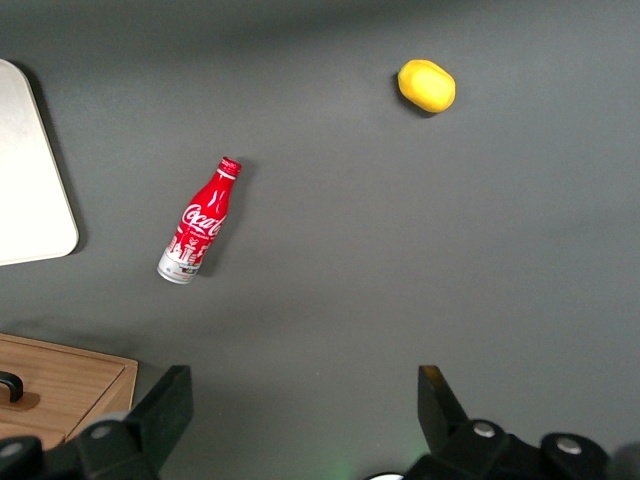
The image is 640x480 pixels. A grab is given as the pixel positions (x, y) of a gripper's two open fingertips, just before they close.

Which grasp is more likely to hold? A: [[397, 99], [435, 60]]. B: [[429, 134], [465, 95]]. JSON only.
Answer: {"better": "A", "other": "slips"}

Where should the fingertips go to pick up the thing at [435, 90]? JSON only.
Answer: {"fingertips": [[408, 111], [440, 63]]}

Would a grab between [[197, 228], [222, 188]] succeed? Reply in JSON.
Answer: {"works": false, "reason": "too_narrow"}

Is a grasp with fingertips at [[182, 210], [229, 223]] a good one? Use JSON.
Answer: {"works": true}

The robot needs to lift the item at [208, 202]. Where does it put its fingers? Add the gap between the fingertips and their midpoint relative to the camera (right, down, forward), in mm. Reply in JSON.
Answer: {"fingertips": [[180, 208], [226, 233]], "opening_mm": 71, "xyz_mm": [-171, -28, 545]}

